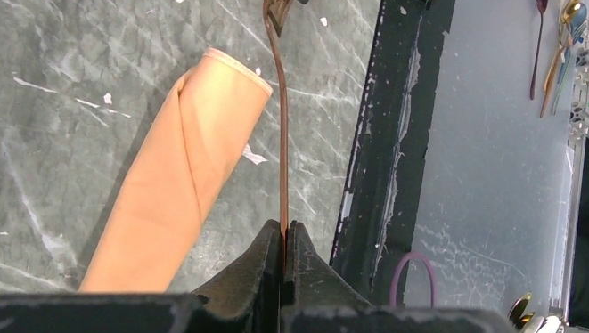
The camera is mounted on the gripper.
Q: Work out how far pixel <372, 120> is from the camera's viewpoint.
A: It's about 46.6 cm away.
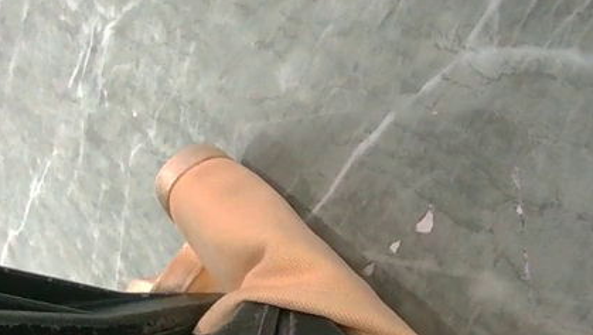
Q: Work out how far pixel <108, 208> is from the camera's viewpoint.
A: It's about 25.7 cm away.
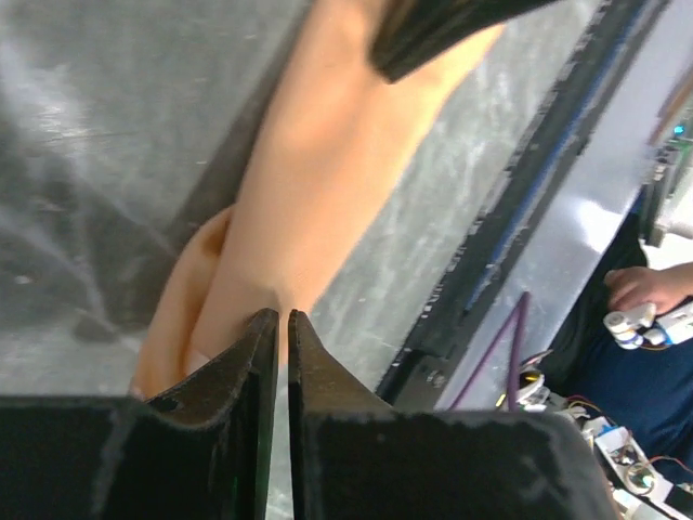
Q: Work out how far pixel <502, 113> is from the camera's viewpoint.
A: It's about 28.0 cm away.
